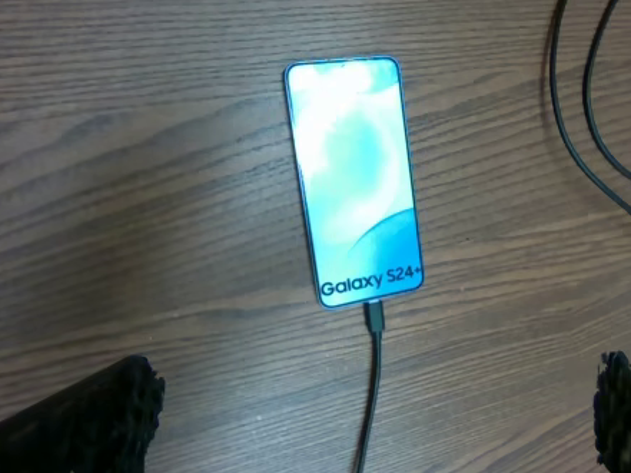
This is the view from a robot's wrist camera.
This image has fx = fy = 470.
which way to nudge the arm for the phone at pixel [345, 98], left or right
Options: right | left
left
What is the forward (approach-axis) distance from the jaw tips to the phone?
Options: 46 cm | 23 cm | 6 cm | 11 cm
23 cm
